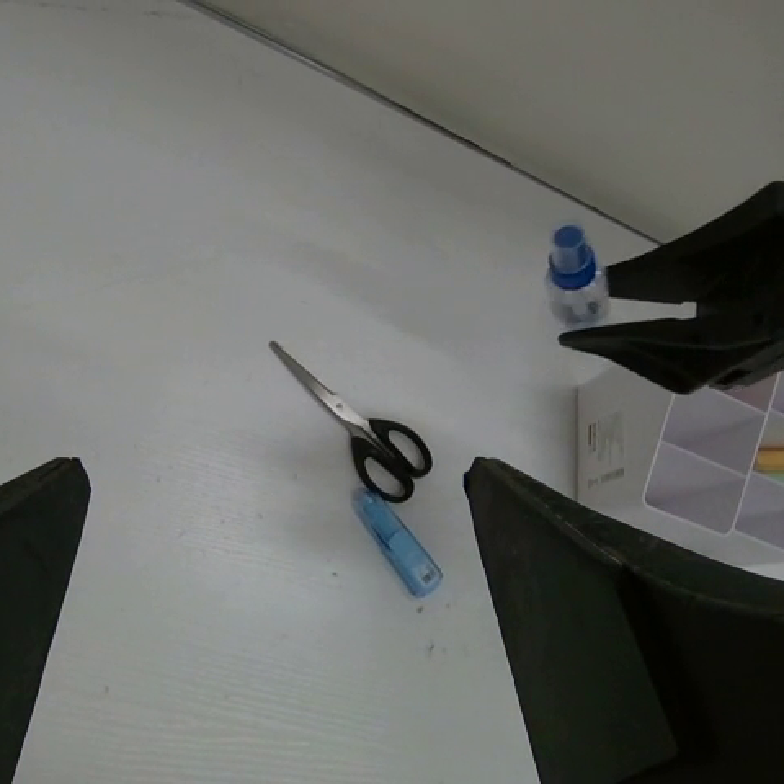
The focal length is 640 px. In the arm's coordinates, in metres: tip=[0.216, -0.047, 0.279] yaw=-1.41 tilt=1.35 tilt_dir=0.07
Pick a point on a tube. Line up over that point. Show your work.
Tube: at (396, 544)
Where the gripper would land: (123, 610)
Gap right in the image ≈ 0.184 m
Gap up in the image ≈ 0.052 m
Image right, in the arm's axes = (cos(yaw), sin(yaw)) = (cos(-1.41), sin(-1.41)) = (0.160, -0.987)
Image up, in the arm's axes = (-sin(yaw), cos(yaw)) = (0.987, 0.160)
Move = gap right × image right + gap up × image up = 0.184 × (0.160, -0.987) + 0.052 × (0.987, 0.160) = (0.081, -0.173) m
Target = tip + move = (0.216, -0.047) + (0.081, -0.173) = (0.297, -0.220) m
Distance to move = √(0.081² + (-0.173)²) = 0.191 m
Lined up before the move (within 0.02 m)? 0.191 ≥ 0.02, so no
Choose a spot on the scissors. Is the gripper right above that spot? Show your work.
Scissors: at (361, 428)
Where the gripper would land: (123, 610)
Gap right in the image ≈ 0.163 m
Gap up in the image ≈ 0.141 m
Image right, in the arm's axes = (cos(yaw), sin(yaw)) = (cos(-1.41), sin(-1.41)) = (0.160, -0.987)
Image up, in the arm's axes = (-sin(yaw), cos(yaw)) = (0.987, 0.160)
Move = gap right × image right + gap up × image up = 0.163 × (0.160, -0.987) + 0.141 × (0.987, 0.160) = (0.165, -0.138) m
Target = tip + move = (0.216, -0.047) + (0.165, -0.138) = (0.381, -0.185) m
Distance to move = √(0.165² + (-0.138)²) = 0.215 m
Lined up (within 0.02 m)? 0.215 ≥ 0.02, so no
